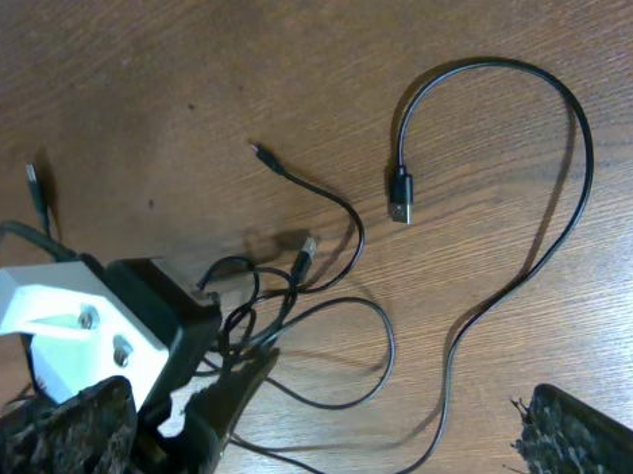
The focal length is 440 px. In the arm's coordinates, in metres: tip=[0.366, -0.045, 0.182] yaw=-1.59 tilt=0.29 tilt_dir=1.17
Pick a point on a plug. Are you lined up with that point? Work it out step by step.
Plug: pixel (400, 204)
Where the gripper would land: (420, 206)
Gap right in the picture: about -0.012 m
Gap up in the picture: about 0.002 m
Picture right, in the arm's axes = (cos(yaw), sin(yaw)) = (cos(-1.59), sin(-1.59)) = (-0.019, -1.000)
Picture up, in the arm's axes = (-sin(yaw), cos(yaw)) = (1.000, -0.019)
Move = gap right * picture right + gap up * picture up = -0.012 * (-0.019, -1.000) + 0.002 * (1.000, -0.019) = (0.002, 0.012) m
New position = tip + move = (0.366, -0.045) + (0.002, 0.012) = (0.368, -0.033) m
Length of the move = sqrt(0.002^2 + 0.012^2) = 0.012 m
Lined up (within 0.02 m)? 0.012 < 0.02, so yes
